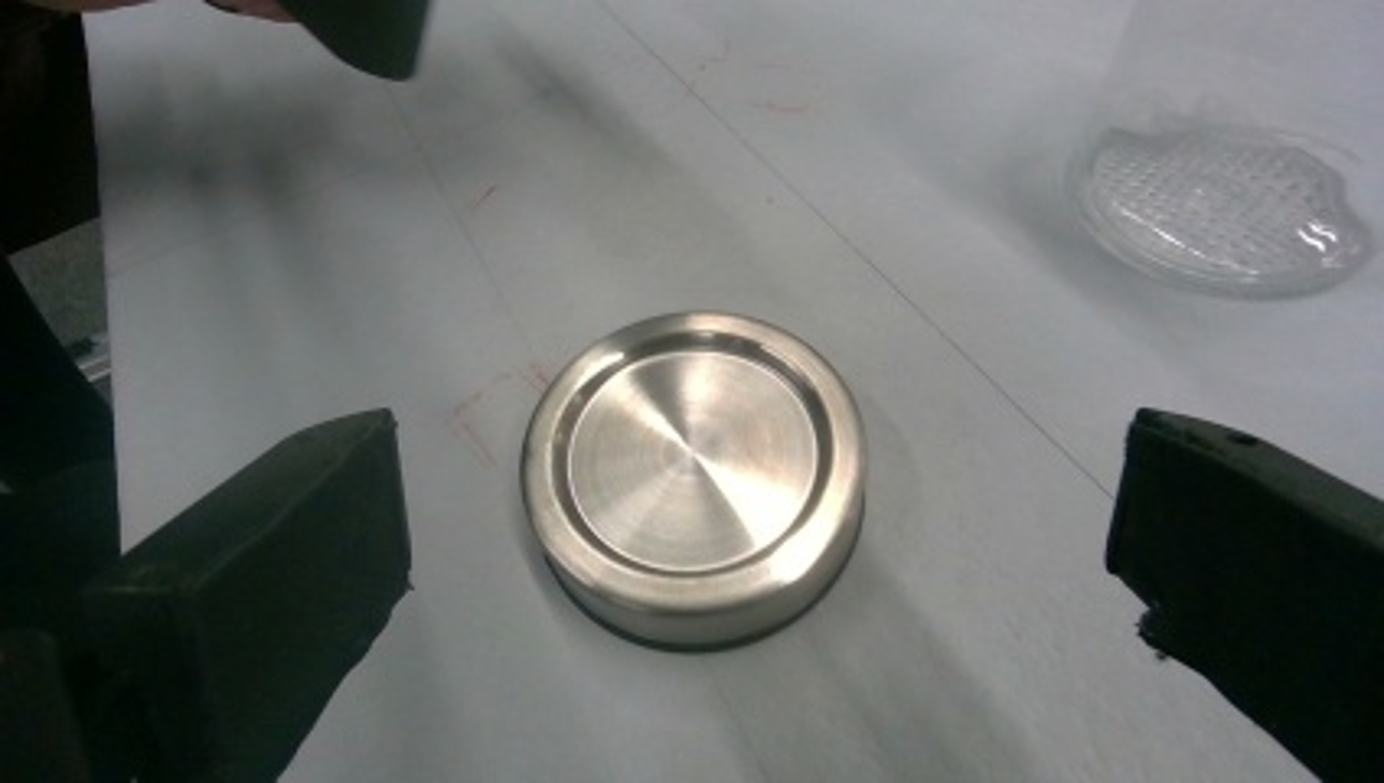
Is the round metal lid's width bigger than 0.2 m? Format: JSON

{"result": false}

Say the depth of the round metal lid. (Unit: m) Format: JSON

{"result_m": 0.148}

